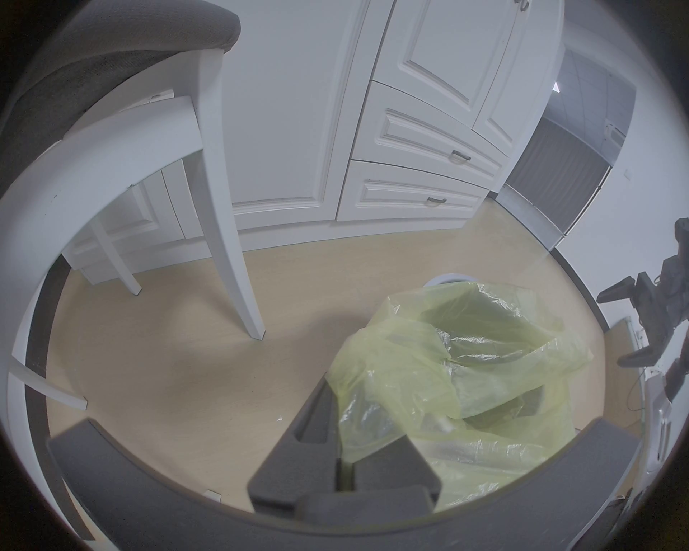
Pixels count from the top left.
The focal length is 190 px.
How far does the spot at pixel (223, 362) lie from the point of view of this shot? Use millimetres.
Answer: 304 millimetres
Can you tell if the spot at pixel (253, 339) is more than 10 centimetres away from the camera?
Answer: yes
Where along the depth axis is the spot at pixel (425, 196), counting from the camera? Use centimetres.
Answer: 59.3 centimetres
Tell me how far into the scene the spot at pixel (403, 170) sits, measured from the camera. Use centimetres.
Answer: 47.3 centimetres
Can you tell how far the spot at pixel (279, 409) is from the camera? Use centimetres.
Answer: 27.9 centimetres
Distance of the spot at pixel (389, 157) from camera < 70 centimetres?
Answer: yes
